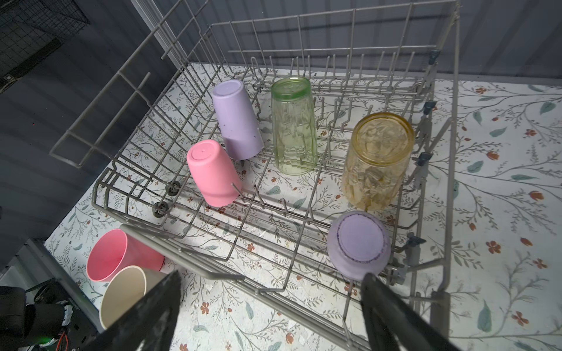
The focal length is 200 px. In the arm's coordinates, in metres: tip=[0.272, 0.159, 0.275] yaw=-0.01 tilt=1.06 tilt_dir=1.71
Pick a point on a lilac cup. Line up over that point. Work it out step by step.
Lilac cup: at (358, 238)
Spot straight below the gripper: (315, 301)
Gap right in the picture ≈ 0.059 m
Gap up in the picture ≈ 0.046 m
Picture right, in the arm's axes = (cos(yaw), sin(yaw)) = (cos(-0.01), sin(-0.01)) = (1.000, -0.010)
Picture up, in the arm's axes = (-sin(yaw), cos(yaw)) = (0.010, 1.000)
Move = gap right * picture right + gap up * picture up = 0.059 * (1.000, -0.010) + 0.046 * (0.010, 1.000) = (0.059, 0.045) m
Target = tip + move = (0.272, 0.159) + (0.059, 0.045) = (0.331, 0.204) m
Length of the move = sqrt(0.059^2 + 0.045^2) = 0.074 m
Already lined up (within 0.02 m)? 0.074 >= 0.02, so no
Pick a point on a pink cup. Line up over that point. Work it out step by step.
Pink cup: at (211, 167)
Spot straight below the gripper: (315, 301)
Gap right in the picture ≈ -0.134 m
Gap up in the picture ≈ 0.166 m
Picture right, in the arm's axes = (cos(yaw), sin(yaw)) = (cos(-0.01), sin(-0.01)) = (1.000, -0.010)
Picture up, in the arm's axes = (-sin(yaw), cos(yaw)) = (0.010, 1.000)
Move = gap right * picture right + gap up * picture up = -0.134 * (1.000, -0.010) + 0.166 * (0.010, 1.000) = (-0.132, 0.167) m
Target = tip + move = (0.272, 0.159) + (-0.132, 0.167) = (0.140, 0.326) m
Length of the move = sqrt((-0.132)^2 + 0.167^2) = 0.213 m
Already lined up (within 0.02 m)? 0.213 >= 0.02, so no
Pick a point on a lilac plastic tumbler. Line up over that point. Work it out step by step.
Lilac plastic tumbler: at (237, 118)
Spot straight below the gripper: (315, 301)
Gap right in the picture ≈ -0.098 m
Gap up in the picture ≈ 0.253 m
Picture right, in the arm's axes = (cos(yaw), sin(yaw)) = (cos(-0.01), sin(-0.01)) = (1.000, -0.010)
Picture up, in the arm's axes = (-sin(yaw), cos(yaw)) = (0.010, 1.000)
Move = gap right * picture right + gap up * picture up = -0.098 * (1.000, -0.010) + 0.253 * (0.010, 1.000) = (-0.095, 0.254) m
Target = tip + move = (0.272, 0.159) + (-0.095, 0.254) = (0.177, 0.413) m
Length of the move = sqrt((-0.095)^2 + 0.254^2) = 0.271 m
Already lined up (within 0.02 m)? 0.271 >= 0.02, so no
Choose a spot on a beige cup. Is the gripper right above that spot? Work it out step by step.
Beige cup: at (135, 279)
Spot straight below the gripper: (315, 301)
Gap right in the picture ≈ -0.284 m
Gap up in the picture ≈ 0.026 m
Picture right, in the arm's axes = (cos(yaw), sin(yaw)) = (cos(-0.01), sin(-0.01)) = (1.000, -0.010)
Picture up, in the arm's axes = (-sin(yaw), cos(yaw)) = (0.010, 1.000)
Move = gap right * picture right + gap up * picture up = -0.284 * (1.000, -0.010) + 0.026 * (0.010, 1.000) = (-0.284, 0.029) m
Target = tip + move = (0.272, 0.159) + (-0.284, 0.029) = (-0.012, 0.188) m
Length of the move = sqrt((-0.284)^2 + 0.029^2) = 0.285 m
Lined up (within 0.02 m)? 0.285 >= 0.02, so no
